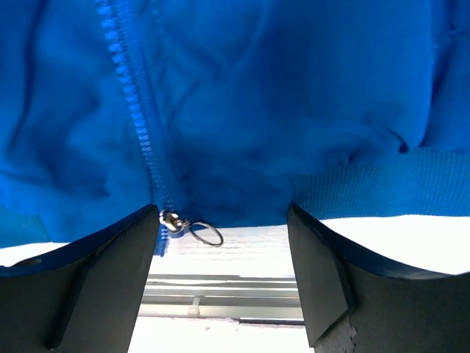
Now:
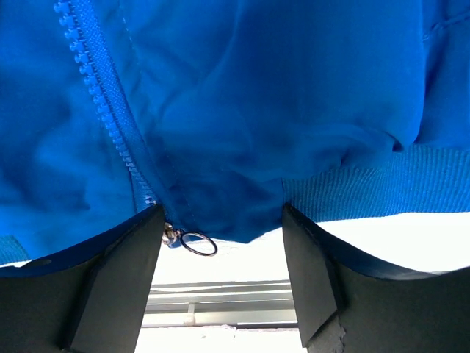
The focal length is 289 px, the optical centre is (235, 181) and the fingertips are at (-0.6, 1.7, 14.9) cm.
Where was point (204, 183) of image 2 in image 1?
[214, 175]
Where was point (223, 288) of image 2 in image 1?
[228, 283]
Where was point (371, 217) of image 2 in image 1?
[376, 216]
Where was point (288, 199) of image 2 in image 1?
[296, 195]
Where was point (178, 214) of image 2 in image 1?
[185, 204]
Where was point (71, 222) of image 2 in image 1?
[92, 207]
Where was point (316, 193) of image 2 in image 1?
[324, 190]
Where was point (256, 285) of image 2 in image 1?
[261, 282]
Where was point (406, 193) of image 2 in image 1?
[410, 194]
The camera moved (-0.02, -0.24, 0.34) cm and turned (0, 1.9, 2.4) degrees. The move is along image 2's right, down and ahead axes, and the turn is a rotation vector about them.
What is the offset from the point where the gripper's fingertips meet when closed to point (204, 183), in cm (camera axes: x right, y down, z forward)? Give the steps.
In image 1: (214, 175)
Lens distortion: small
With the camera's turn undone = (214, 175) rotated by (0, -1.9, -2.4) degrees = (204, 176)
Parallax in y = 176 - 183 = -7 px, too small to triangulate
Depth: about 13.1 cm
Right of the camera = (x - centre x) * depth / focal length = (204 - 235) * 13.1 / 289 = -1.4 cm
Down from the camera = (y - centre y) * depth / focal length = (183 - 181) * 13.1 / 289 = 0.1 cm
From the fingertips = (right, down, depth) - fingertips = (-1.4, 0.1, 13.1) - (-0.6, 1.7, 14.9) = (-0.8, -1.6, -1.8) cm
Between the fingers? no
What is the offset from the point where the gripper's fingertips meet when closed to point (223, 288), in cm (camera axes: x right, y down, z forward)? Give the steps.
In image 1: (228, 283)
Lens distortion: small
With the camera's turn undone = (228, 283) rotated by (0, -1.9, -2.4) degrees = (223, 284)
Parallax in y = 284 - 288 = -4 px, too small to triangulate
Depth: about 19.5 cm
Right of the camera = (x - centre x) * depth / focal length = (223 - 235) * 19.5 / 289 = -0.8 cm
Down from the camera = (y - centre y) * depth / focal length = (288 - 181) * 19.5 / 289 = 7.2 cm
From the fingertips = (right, down, depth) - fingertips = (-0.8, 7.2, 19.5) - (-0.6, 1.7, 14.9) = (-0.2, 5.5, 4.6) cm
Between the fingers? no
